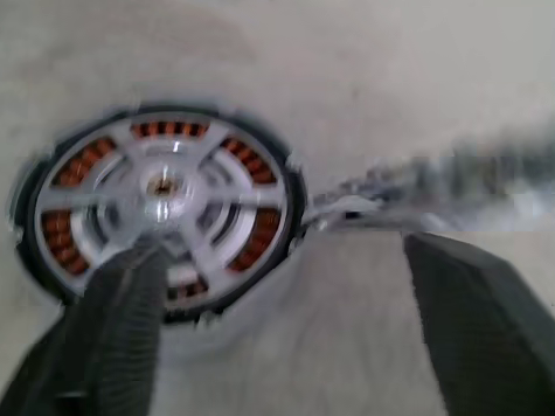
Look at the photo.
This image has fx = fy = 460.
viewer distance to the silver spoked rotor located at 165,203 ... 5.3 inches
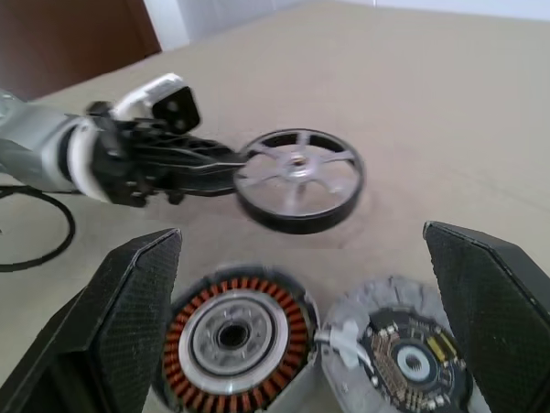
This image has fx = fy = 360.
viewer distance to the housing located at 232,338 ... 6.9 inches
